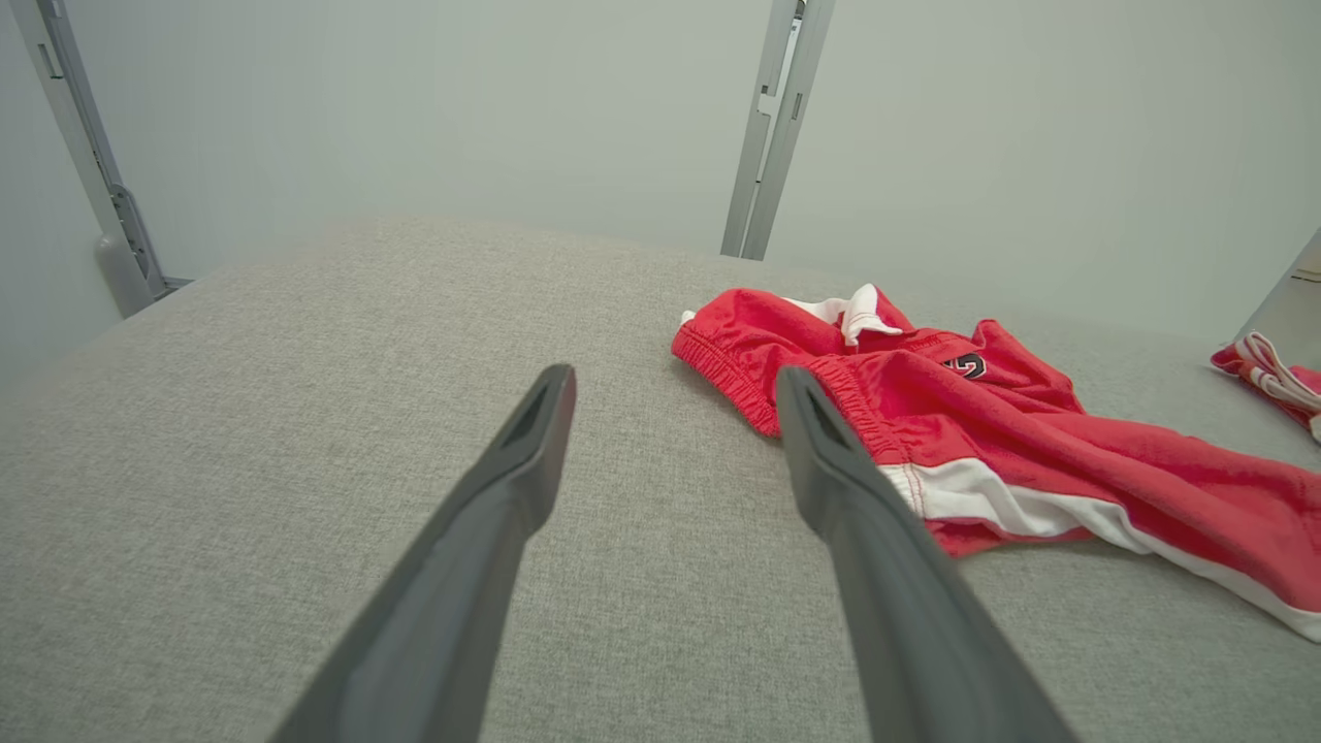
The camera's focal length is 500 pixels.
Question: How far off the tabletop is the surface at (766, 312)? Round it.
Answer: 3 cm.

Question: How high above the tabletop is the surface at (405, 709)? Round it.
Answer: 14 cm.

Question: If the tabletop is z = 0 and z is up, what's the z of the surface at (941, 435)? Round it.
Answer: 5 cm.

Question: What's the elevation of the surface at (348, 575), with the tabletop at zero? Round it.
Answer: 0 cm.

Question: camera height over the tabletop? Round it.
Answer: 20 cm.

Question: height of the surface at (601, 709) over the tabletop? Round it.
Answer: 0 cm.

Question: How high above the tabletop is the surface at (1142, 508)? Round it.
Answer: 3 cm.

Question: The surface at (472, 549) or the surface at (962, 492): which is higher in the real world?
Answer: The surface at (472, 549).

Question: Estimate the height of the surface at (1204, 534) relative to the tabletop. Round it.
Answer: 3 cm.

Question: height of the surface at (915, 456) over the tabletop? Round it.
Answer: 5 cm.

